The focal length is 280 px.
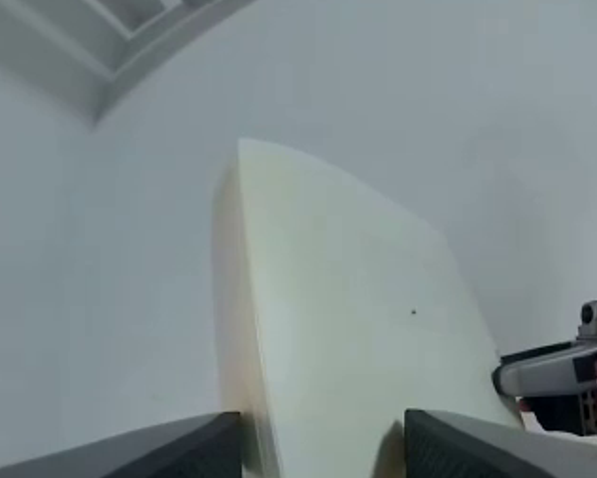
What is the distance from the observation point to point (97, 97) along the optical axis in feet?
2.251

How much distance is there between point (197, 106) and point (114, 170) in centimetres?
26.5

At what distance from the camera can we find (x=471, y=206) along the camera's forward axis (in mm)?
438

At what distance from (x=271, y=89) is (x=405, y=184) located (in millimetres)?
339

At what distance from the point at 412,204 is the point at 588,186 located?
0.353 meters

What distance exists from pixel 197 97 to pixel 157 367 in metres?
0.606

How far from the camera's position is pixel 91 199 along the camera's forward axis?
670 mm

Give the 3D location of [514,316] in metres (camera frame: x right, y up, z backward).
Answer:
(0.365, -0.124, -0.390)

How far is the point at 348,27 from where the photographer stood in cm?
55.2

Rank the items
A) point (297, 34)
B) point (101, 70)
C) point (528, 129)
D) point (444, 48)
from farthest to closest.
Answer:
point (101, 70) → point (297, 34) → point (444, 48) → point (528, 129)

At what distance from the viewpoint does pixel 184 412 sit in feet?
1.707

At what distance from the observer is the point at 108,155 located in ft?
2.216

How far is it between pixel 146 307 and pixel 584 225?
0.887 m

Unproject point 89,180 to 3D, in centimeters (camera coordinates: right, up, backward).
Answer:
(-55.4, 16.6, -68.3)

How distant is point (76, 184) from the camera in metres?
0.682

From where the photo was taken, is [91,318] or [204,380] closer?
[204,380]

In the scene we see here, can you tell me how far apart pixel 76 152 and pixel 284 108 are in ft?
1.890

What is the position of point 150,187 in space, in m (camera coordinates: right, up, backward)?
(-0.334, 0.119, -0.618)

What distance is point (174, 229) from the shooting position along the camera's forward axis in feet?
1.909

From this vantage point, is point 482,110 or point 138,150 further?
point 138,150

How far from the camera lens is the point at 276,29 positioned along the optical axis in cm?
59.9

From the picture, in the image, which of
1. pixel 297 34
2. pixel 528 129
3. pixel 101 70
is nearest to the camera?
pixel 528 129

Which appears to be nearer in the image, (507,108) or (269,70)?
(507,108)
